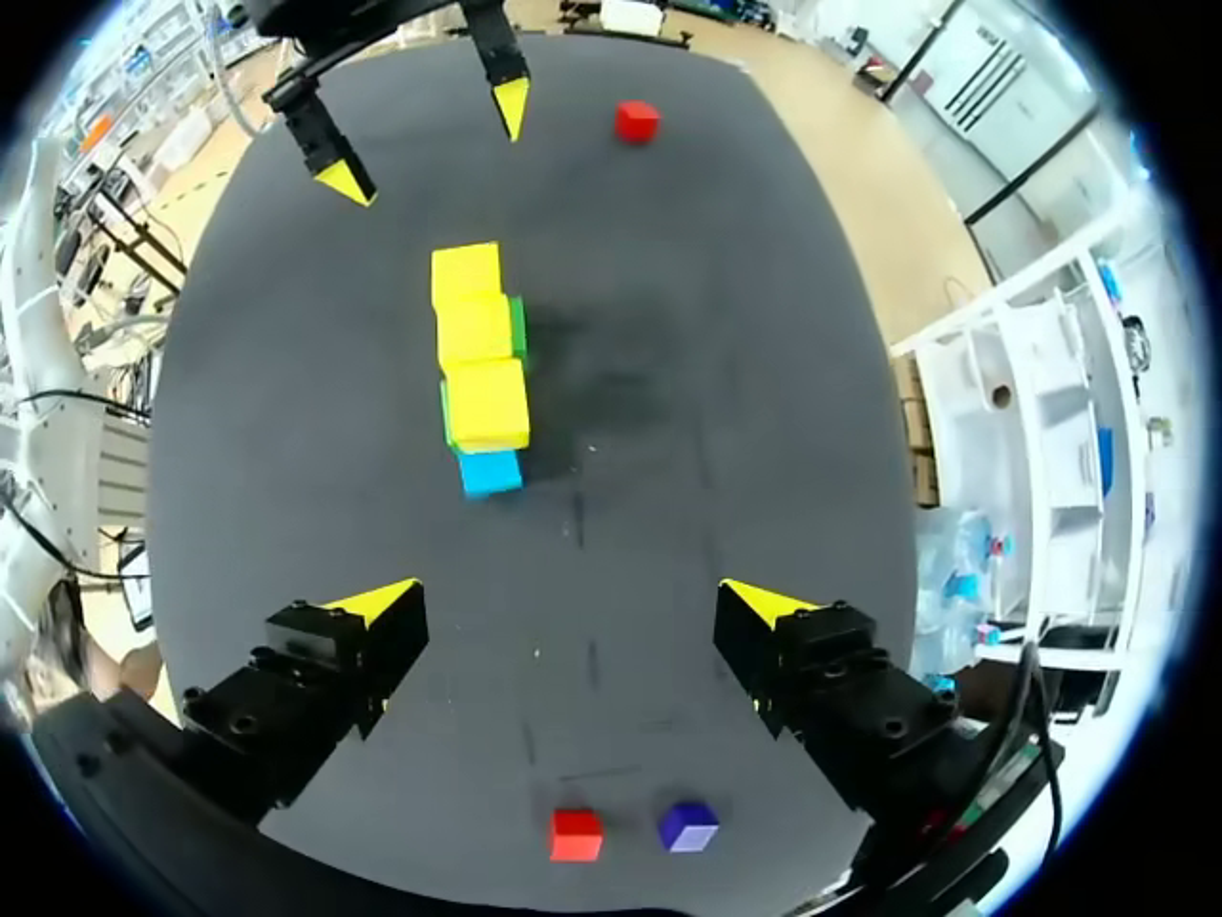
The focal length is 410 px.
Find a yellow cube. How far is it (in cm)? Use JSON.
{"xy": [485, 392], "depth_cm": 15.1}
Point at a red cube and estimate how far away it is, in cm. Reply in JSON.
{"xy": [638, 119], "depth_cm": 27.2}
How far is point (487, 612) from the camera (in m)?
0.22
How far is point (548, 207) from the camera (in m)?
0.27
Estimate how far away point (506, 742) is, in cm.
20.2
